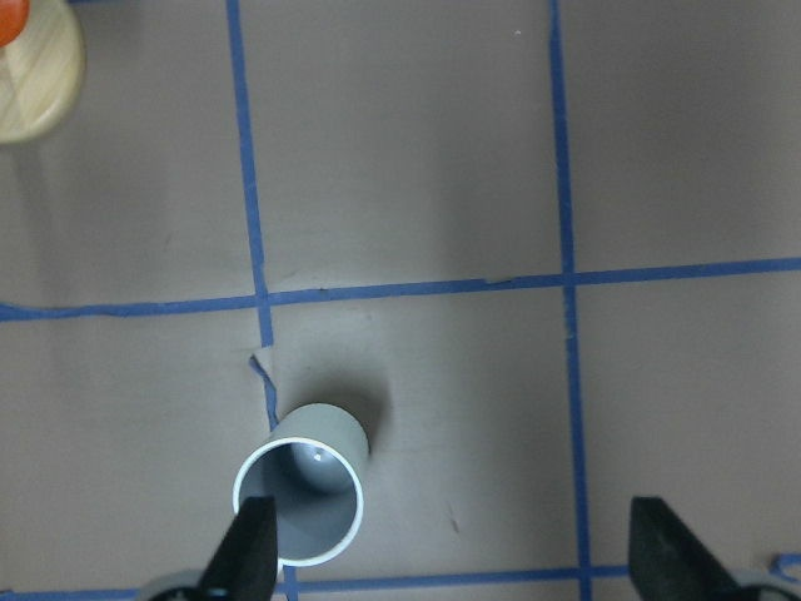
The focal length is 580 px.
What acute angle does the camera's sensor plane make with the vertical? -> 85 degrees.
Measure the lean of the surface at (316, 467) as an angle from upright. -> 86 degrees.
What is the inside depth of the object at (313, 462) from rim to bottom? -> 9.4 centimeters.
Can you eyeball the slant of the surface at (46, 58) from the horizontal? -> 6 degrees.
